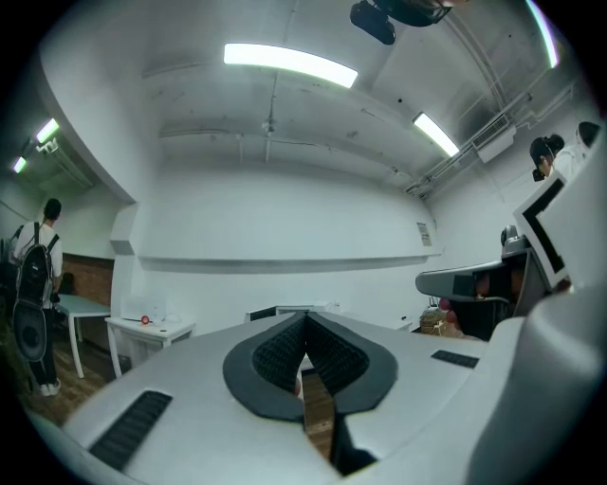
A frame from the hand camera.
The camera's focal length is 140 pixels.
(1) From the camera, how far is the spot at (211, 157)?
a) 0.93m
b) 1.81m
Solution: b)
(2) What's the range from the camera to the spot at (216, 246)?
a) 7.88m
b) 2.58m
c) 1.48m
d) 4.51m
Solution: c)
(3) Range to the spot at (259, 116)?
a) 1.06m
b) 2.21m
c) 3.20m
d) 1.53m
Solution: d)
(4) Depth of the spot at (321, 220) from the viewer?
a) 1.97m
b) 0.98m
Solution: a)
